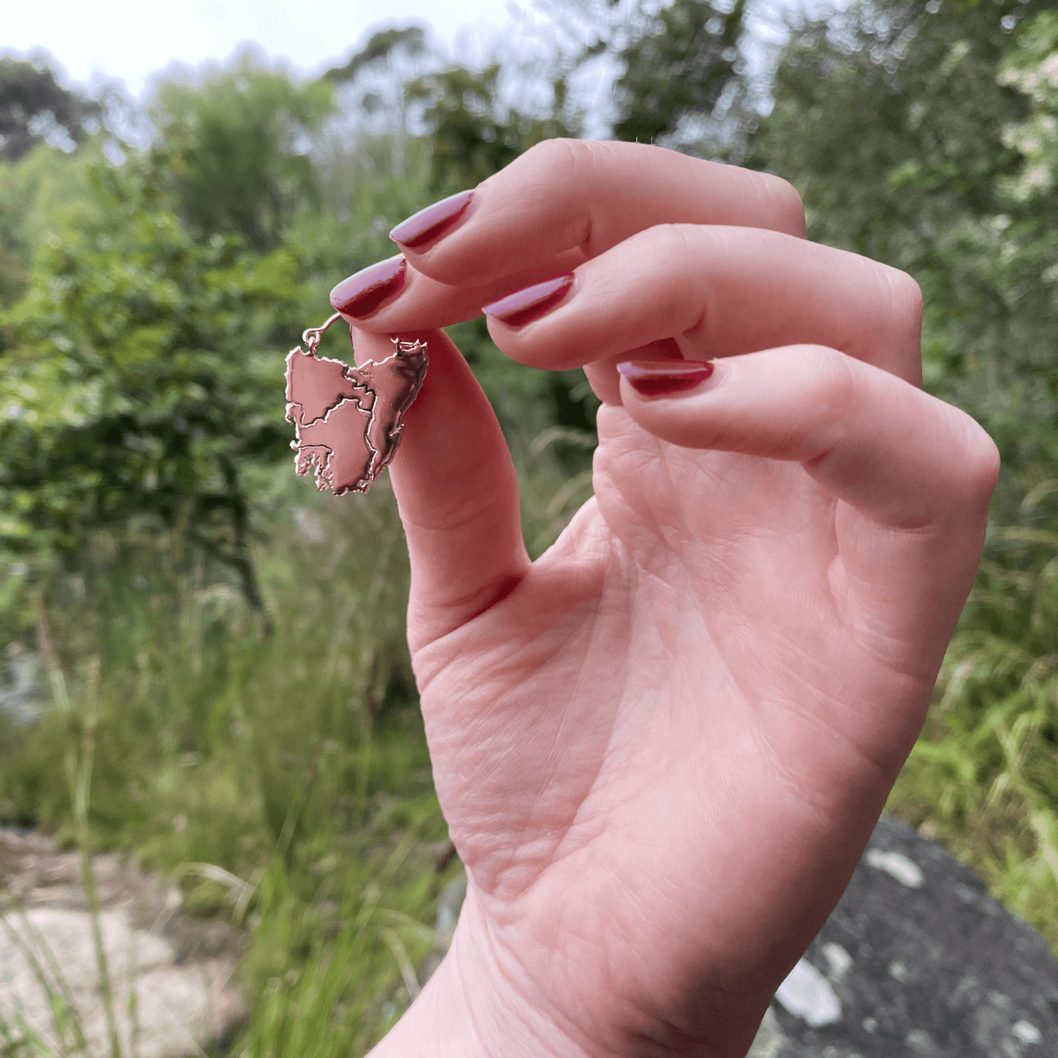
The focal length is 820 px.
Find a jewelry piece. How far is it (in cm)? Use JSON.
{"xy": [348, 409], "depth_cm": 10.5}
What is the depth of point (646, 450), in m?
0.126
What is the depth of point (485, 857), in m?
0.129
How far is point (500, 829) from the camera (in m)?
0.128
